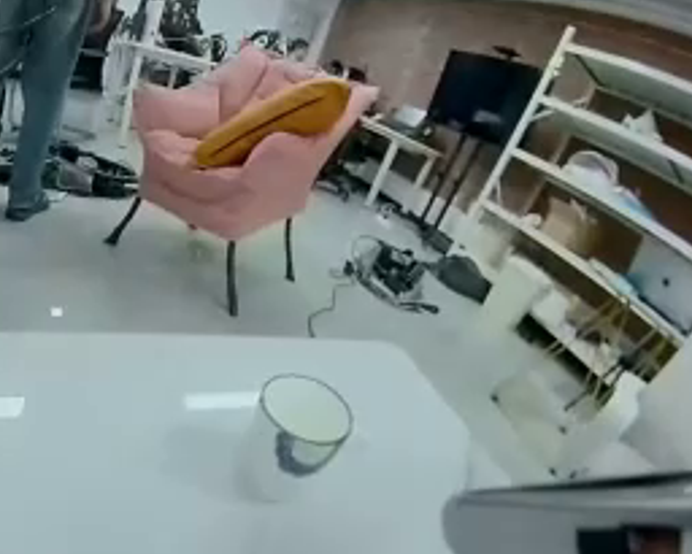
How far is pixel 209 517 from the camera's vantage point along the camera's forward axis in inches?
10.56

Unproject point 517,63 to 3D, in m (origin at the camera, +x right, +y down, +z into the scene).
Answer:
(1.371, -1.748, 3.181)

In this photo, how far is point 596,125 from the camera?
247.9cm

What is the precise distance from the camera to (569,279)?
2.84 m

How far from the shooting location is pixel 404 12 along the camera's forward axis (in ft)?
16.03

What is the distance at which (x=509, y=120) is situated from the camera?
3.22 m

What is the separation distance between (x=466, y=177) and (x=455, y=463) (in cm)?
362.8

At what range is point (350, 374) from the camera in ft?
1.76

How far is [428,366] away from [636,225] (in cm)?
173.6

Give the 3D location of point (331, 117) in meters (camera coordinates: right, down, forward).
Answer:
(-0.039, -0.492, 1.268)

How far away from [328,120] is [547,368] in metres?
1.87

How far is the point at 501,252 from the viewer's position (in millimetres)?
3181

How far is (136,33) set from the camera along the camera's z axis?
268.9 cm

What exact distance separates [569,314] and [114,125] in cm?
387.3

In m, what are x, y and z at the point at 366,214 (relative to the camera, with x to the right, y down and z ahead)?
(0.179, -0.548, 3.673)

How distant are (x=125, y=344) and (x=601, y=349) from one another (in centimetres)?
267.3

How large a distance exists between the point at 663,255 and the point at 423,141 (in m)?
3.21

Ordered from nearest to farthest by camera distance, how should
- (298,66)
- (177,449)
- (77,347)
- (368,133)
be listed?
(177,449), (77,347), (298,66), (368,133)

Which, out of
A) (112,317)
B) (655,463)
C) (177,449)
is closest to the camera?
(177,449)

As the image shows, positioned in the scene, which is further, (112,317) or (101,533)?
(112,317)

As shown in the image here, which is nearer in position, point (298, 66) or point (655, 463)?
point (655, 463)

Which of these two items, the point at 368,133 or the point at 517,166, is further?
the point at 368,133

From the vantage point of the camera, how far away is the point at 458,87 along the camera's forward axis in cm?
362.1
